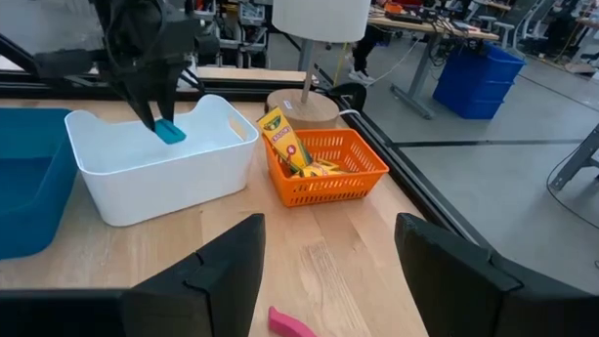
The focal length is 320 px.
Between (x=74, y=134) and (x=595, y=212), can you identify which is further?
(x=595, y=212)

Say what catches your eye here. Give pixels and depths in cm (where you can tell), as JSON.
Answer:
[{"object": "orange basket", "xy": [327, 170]}, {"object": "held eraser", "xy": [168, 132], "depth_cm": 39.2}]

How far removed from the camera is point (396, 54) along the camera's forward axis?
162.07 inches

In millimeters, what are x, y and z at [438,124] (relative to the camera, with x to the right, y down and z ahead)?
(1254, -398, 2849)

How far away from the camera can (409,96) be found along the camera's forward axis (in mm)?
3079

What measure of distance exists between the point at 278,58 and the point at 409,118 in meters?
1.390

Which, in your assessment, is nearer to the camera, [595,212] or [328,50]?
[595,212]

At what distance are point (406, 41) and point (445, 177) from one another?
10.124 ft

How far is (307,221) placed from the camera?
0.405 meters

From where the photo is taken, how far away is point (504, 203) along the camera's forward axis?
6.666ft

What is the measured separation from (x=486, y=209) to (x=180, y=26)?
2122 millimetres

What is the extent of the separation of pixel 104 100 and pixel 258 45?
5.642ft

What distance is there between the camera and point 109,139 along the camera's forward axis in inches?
15.85

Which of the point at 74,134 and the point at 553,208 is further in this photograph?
the point at 553,208

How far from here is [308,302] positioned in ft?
1.028

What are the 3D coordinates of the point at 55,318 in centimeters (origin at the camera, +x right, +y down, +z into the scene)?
(-2.8, 1.7, 3.6)

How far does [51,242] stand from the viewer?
12.46 inches

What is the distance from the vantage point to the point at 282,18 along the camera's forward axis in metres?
0.479
